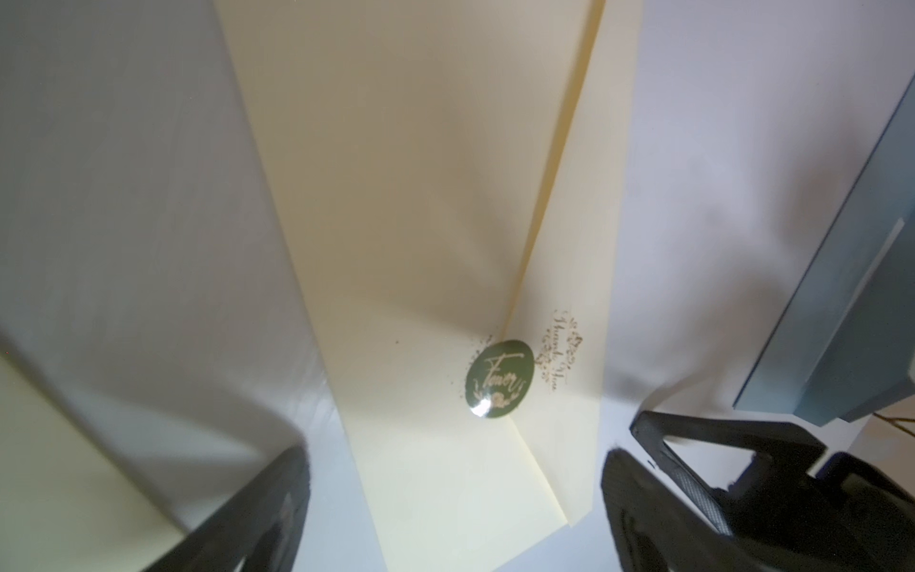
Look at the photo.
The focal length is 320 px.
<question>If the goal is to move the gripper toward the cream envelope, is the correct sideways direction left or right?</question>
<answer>Left</answer>
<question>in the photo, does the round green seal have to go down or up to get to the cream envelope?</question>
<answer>Up</answer>
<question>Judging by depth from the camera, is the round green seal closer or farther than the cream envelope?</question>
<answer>Farther</answer>
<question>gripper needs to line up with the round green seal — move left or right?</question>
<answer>Right</answer>
